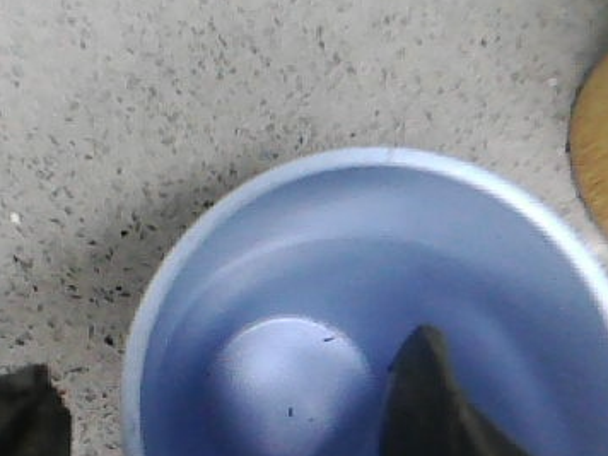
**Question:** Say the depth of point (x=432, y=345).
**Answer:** Approximately 4.5 in.

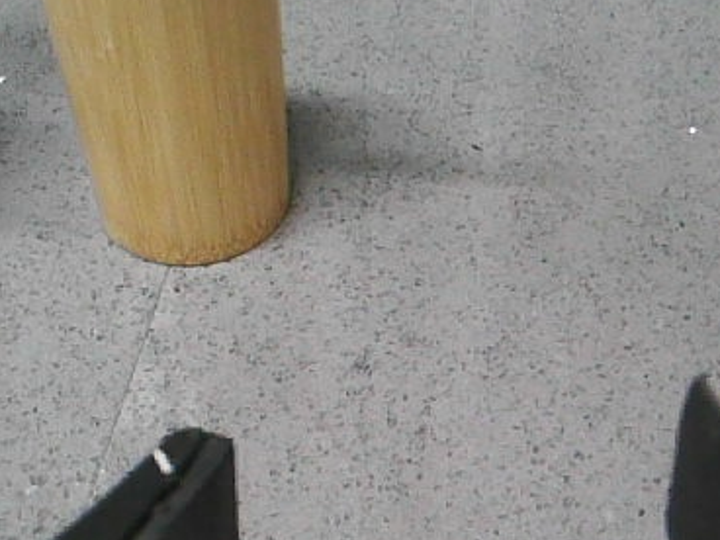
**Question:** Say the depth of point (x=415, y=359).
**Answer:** Approximately 14.7 in.

